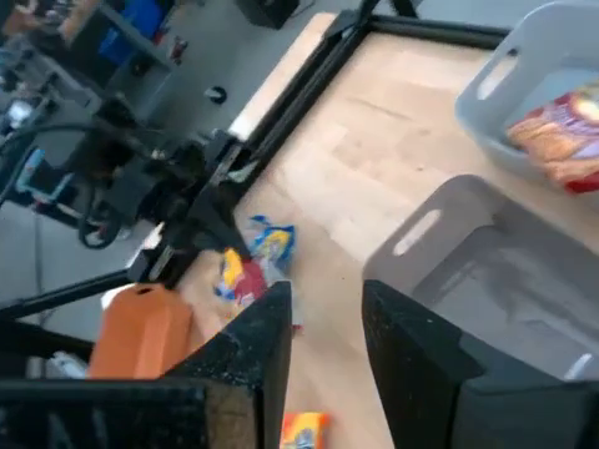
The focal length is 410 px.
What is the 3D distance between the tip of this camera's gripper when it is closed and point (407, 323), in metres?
0.034

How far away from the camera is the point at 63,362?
2.072 feet

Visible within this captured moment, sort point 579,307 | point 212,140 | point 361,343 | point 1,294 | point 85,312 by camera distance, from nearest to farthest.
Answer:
point 579,307
point 212,140
point 361,343
point 85,312
point 1,294

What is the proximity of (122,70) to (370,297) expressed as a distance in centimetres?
368.3

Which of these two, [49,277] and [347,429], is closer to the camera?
[347,429]

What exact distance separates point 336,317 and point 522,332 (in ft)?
0.627

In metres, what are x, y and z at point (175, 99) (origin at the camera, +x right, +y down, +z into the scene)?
(-1.014, -1.022, 3.252)

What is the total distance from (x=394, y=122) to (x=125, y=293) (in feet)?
1.602

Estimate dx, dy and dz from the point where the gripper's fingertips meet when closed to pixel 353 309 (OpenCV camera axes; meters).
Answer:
(0.054, 0.078, 0.351)

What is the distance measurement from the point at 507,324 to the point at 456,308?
4.7 centimetres

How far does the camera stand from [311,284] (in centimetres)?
51.4

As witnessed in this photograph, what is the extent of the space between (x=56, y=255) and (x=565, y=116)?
3.718 m

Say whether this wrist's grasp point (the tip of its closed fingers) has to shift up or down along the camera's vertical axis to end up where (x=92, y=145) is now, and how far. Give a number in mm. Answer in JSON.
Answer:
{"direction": "up", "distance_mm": 90}

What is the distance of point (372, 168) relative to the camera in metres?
0.533

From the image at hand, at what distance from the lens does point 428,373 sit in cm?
6.8

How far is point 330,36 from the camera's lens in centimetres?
69.0

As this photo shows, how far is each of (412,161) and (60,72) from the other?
444mm

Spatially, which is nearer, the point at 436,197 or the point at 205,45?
the point at 436,197

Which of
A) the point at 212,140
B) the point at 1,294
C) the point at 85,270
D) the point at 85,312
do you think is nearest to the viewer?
the point at 212,140

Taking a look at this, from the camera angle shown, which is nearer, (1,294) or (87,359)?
(87,359)

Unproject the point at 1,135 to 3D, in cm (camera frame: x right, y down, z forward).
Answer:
(-171.3, -51.4, 224.3)

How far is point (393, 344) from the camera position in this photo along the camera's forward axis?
0.270 ft

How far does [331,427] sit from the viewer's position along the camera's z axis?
16.40 inches

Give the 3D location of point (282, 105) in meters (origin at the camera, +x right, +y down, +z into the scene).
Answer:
(-0.030, -0.206, 0.697)

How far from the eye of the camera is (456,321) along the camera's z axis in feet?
1.273

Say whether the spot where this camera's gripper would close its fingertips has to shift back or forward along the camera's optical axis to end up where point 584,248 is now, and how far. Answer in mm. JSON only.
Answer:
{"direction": "forward", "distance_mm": 195}

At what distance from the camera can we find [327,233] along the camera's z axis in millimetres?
534
